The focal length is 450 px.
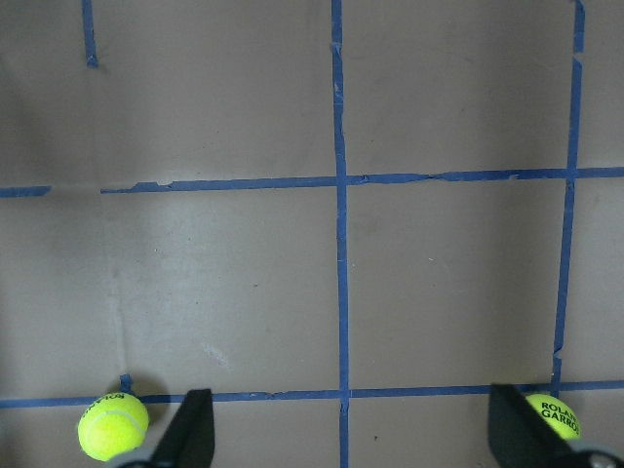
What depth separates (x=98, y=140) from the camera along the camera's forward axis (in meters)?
0.458

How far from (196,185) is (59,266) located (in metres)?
0.174

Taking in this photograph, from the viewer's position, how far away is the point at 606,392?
0.508 meters

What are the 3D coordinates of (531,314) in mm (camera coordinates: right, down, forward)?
(234, 91, 491)

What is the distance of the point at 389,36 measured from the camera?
44.1 centimetres

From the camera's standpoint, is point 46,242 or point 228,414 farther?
point 228,414

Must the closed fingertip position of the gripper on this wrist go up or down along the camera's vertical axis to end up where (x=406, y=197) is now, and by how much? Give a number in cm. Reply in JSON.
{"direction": "up", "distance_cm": 9.5}

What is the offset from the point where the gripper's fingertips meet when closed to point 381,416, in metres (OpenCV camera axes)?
(0.062, 0.152, 0.353)

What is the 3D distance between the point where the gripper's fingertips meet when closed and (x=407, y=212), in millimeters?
332

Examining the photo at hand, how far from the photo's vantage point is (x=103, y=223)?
47.4 cm

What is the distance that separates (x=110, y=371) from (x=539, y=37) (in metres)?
0.572

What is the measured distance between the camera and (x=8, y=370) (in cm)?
50.3

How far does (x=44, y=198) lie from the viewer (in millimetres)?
469

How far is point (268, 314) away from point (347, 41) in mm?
293

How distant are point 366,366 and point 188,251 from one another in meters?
0.232

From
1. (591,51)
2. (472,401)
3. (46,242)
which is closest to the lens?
(591,51)

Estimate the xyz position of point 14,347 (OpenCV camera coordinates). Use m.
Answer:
(-0.338, 0.130, 0.499)

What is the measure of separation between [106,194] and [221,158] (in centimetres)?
12.7

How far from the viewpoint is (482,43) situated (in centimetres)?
44.2

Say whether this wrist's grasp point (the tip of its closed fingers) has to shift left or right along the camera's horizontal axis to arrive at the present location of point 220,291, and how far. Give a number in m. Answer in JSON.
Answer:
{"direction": "left", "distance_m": 0.115}

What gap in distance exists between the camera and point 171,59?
44.4cm

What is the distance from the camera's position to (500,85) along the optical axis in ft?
1.473

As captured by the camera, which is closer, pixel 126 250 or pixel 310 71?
pixel 310 71

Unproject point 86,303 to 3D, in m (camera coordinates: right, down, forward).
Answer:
(-0.252, 0.079, 0.489)

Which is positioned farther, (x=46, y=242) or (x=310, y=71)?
(x=46, y=242)

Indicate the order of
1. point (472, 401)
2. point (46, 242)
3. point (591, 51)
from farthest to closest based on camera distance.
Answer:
point (472, 401) > point (46, 242) > point (591, 51)

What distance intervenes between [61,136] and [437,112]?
38.1cm
